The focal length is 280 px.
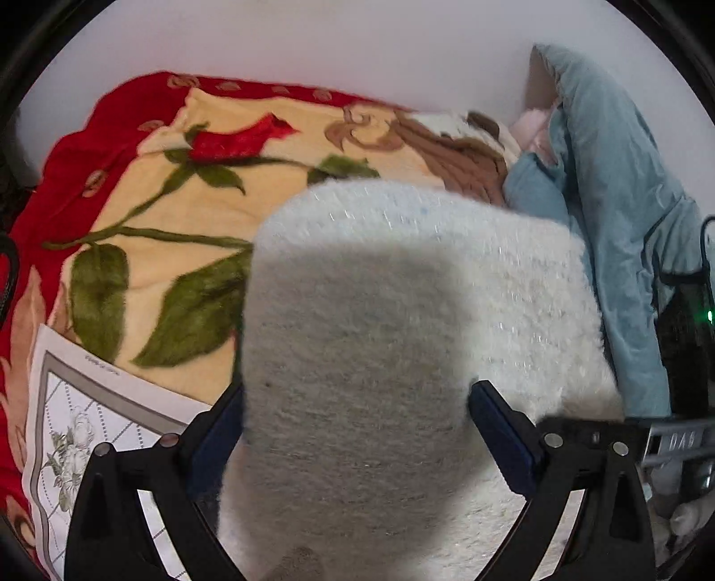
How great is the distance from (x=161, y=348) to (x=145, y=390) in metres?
0.050

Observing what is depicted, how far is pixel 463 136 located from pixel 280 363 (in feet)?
1.847

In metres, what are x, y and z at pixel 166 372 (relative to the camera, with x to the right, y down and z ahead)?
(-0.200, 0.075, 0.223)

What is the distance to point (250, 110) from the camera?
0.397 m

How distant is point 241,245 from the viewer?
29.7cm

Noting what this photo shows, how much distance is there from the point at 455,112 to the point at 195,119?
554 millimetres

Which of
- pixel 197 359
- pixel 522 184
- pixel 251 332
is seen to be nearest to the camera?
pixel 251 332

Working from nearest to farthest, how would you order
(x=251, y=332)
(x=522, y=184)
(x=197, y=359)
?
(x=251, y=332), (x=197, y=359), (x=522, y=184)

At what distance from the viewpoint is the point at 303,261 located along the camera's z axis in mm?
130

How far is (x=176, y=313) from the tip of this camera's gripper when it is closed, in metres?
0.232

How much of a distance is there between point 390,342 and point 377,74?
1.929 ft

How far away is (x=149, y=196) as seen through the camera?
0.281m

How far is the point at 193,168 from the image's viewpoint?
317 mm

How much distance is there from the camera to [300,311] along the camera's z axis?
4.85 inches

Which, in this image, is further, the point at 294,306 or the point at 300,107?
the point at 300,107

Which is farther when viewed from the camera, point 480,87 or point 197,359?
point 480,87

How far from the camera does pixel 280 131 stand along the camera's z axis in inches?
15.28

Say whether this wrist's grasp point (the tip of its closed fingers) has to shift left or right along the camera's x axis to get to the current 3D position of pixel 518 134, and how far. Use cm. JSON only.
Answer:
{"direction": "right", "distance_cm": 32.6}

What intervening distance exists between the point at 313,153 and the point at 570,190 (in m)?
0.441

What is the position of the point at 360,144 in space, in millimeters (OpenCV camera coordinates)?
(-1, -273, 428)

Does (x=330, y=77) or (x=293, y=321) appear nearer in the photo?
(x=293, y=321)

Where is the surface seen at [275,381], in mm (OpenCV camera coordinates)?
(-38, 36, 112)

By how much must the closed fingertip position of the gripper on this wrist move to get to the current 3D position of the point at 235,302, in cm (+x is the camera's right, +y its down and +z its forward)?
(-13.4, -3.1, 14.1)

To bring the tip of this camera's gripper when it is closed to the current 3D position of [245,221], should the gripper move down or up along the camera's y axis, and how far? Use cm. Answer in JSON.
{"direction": "up", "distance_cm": 13.3}

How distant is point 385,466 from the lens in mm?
108

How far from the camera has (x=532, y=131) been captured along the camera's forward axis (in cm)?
38.4

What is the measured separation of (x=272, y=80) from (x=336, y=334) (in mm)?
615
